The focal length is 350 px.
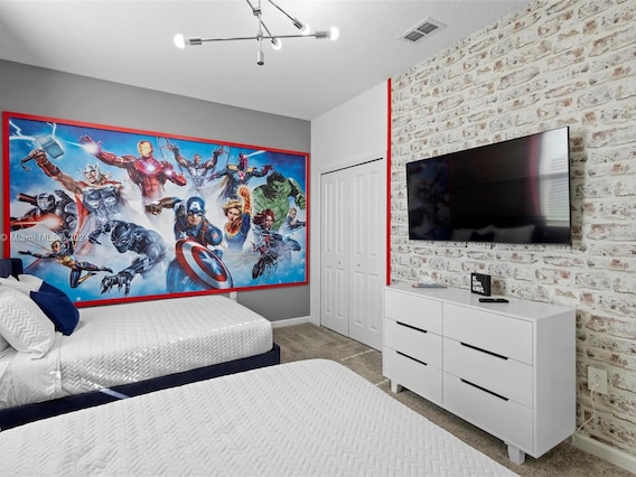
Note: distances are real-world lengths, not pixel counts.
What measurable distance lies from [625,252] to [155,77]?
3.85 metres

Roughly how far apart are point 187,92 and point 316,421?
3.51 metres

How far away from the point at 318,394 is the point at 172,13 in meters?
2.56

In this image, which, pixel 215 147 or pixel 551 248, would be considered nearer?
pixel 551 248

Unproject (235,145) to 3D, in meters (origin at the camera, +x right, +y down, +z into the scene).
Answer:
(-0.97, -1.10, 4.03)

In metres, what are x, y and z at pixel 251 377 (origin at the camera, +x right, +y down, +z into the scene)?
(-0.33, 0.68, 1.67)

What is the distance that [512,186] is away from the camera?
2363 mm

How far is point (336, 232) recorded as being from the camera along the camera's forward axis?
13.9 ft

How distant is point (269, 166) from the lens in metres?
4.26

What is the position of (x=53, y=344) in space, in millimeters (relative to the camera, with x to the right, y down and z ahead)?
(-1668, 665, 2114)

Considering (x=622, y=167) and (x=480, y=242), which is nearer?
(x=622, y=167)

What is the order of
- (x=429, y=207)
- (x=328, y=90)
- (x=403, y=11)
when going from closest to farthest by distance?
1. (x=403, y=11)
2. (x=429, y=207)
3. (x=328, y=90)

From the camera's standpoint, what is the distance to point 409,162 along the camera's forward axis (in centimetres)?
312

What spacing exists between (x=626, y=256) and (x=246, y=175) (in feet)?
11.3

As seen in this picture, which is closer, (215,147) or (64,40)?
(64,40)

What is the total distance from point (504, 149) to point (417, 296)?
1.16m

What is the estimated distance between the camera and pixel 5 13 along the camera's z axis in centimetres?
227

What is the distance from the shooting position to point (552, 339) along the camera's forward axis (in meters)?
1.96

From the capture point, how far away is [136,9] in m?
2.27

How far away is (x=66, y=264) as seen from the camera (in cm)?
318

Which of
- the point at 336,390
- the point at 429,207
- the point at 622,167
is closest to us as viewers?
the point at 336,390

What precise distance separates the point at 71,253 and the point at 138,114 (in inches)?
60.1

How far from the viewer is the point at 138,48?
275cm
